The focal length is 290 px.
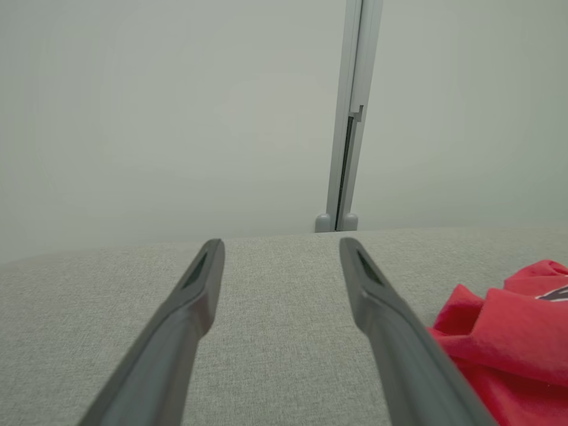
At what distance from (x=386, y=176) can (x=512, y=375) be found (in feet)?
1.960

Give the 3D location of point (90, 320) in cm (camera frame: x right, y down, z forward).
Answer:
(-17.5, 9.7, 25.7)

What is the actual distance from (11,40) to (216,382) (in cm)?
68.8

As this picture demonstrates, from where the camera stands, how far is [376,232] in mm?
435

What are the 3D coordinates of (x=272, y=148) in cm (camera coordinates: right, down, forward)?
(-2.6, -14.4, 66.3)

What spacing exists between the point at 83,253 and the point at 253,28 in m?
0.485

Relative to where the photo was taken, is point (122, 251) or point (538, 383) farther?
point (122, 251)

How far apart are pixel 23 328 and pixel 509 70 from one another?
0.936 m

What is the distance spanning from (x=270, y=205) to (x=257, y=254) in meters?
0.364

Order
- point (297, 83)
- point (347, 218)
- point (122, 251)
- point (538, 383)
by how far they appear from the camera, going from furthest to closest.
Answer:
point (347, 218)
point (297, 83)
point (122, 251)
point (538, 383)

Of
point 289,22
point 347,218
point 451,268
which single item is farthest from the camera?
point 347,218

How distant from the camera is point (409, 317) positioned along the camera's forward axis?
6.9 centimetres

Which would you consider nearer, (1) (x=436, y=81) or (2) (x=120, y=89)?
(2) (x=120, y=89)

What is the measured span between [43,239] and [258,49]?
0.658m

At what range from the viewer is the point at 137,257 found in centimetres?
36.8

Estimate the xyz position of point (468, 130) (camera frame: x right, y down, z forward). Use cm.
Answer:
(44.3, -19.9, 69.1)

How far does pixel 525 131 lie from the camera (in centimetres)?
70.8

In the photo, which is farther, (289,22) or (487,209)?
(487,209)

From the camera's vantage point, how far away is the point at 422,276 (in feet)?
1.023

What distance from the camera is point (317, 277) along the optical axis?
31.4 centimetres

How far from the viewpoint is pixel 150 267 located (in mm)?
342

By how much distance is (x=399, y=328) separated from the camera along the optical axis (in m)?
0.067

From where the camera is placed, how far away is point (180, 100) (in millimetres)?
595
